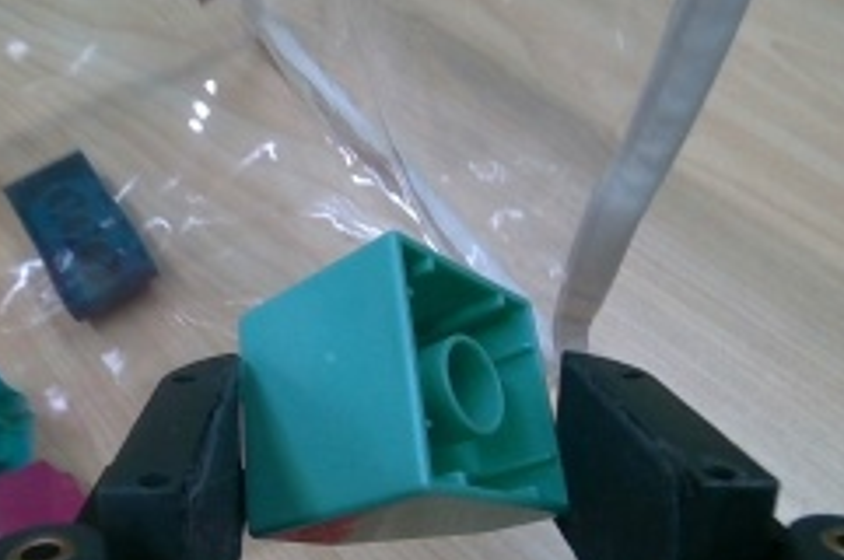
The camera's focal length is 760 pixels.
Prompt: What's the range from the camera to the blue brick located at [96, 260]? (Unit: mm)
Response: About 252 mm from the camera.

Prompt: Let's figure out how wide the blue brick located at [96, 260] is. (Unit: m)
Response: It's about 0.030 m across.

